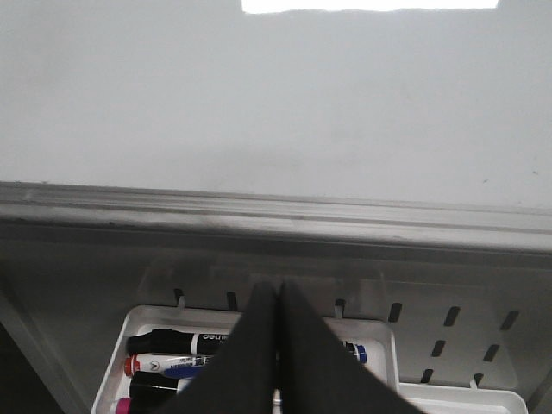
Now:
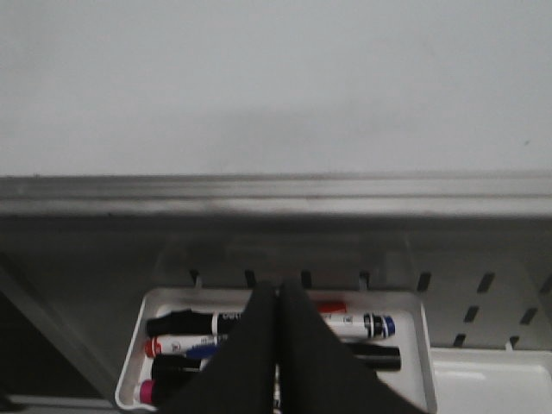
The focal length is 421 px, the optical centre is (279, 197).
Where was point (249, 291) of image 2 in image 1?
[229, 313]
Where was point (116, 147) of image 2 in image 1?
[123, 162]
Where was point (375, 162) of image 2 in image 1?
[354, 190]
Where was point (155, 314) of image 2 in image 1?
[136, 332]
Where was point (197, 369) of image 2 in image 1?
[175, 389]
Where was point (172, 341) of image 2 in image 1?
[152, 360]
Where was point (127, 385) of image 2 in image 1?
[104, 402]
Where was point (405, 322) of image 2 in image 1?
[376, 352]
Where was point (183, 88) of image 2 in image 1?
[188, 114]
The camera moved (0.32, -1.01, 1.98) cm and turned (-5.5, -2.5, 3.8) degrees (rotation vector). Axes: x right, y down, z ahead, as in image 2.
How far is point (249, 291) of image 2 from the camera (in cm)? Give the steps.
In image 1: (229, 313)
Lens distortion: small
Corrected for the turn = (229, 313) rotated by (5.5, 2.5, -3.8) degrees = (255, 273)
Shift in y = 273 − 291 = -18 px
Pixels from centre = 273 − 197 = 76 px
Depth = (focal length × move down − pixels from centre × move ahead) ÷ shift = (421 × (-1.01) − 76 × 1.98) ÷ (-18) = (-425.21 − 150.48) ÷ (-18) = -575.69 ÷ (-18) = 32.0 cm
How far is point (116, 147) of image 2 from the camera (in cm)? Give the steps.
In image 1: (123, 162)
Lens distortion: small
Corrected for the turn = (123, 162) rotated by (5.5, 2.5, -3.8) degrees = (139, 132)
Shift in x = 139 − 116 = 23 px
Pixels from centre = 139 − 279 = -140 px
Depth = (focal length × move right − pixels from centre × move ahead) ÷ shift = (421 × 0.32 − (-140) × 1.98) ÷ 23 = (134.72 − (-277.2)) ÷ 23 = 411.92 ÷ 23 = 17.9 cm
